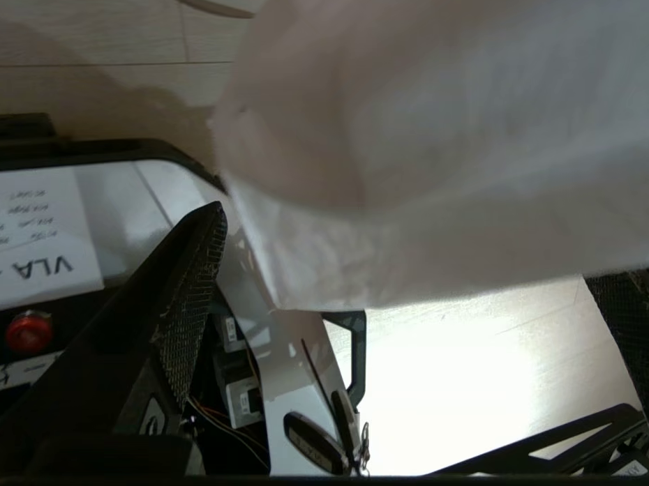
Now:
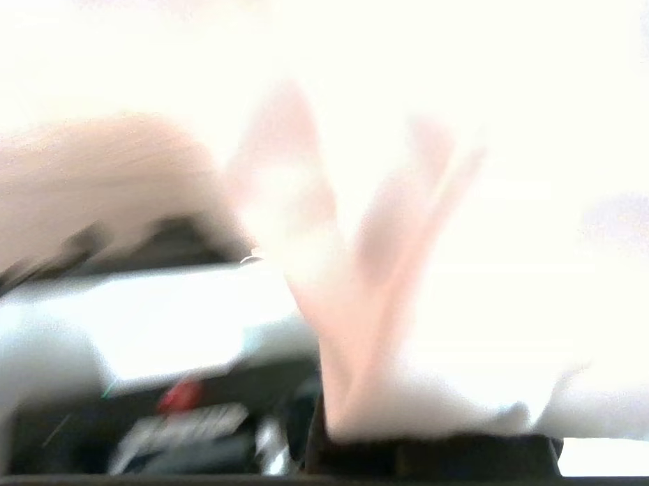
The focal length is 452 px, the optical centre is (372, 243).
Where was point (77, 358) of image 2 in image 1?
out of view
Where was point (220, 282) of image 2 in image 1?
[63, 188]
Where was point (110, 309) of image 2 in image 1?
out of view
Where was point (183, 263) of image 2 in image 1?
[5, 163]
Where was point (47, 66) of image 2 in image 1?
out of view
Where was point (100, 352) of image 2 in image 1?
out of view
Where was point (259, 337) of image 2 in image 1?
[128, 256]
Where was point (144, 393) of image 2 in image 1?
out of view
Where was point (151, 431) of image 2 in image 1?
out of view
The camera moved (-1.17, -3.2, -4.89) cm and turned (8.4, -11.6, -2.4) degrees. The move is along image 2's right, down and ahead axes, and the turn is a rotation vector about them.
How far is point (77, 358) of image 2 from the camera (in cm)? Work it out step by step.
Match in image 1: out of view, so can't triangulate
Depth by eye ≈ 38.7 cm
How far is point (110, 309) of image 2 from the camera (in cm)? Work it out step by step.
Match in image 1: out of view, so can't triangulate
Depth by eye ≈ 37.8 cm
